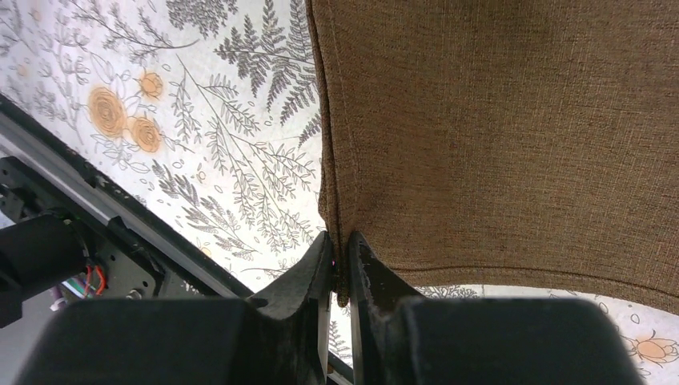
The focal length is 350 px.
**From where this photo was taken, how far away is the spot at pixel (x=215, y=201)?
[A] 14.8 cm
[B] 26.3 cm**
B

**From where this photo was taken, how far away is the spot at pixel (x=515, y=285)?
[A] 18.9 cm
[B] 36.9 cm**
A

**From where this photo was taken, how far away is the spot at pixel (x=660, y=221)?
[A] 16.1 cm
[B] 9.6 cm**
A

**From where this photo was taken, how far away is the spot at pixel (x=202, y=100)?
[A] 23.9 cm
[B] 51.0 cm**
A

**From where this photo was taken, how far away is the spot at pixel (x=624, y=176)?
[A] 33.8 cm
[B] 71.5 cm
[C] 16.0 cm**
C

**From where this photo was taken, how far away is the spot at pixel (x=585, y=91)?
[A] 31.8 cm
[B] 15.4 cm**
B

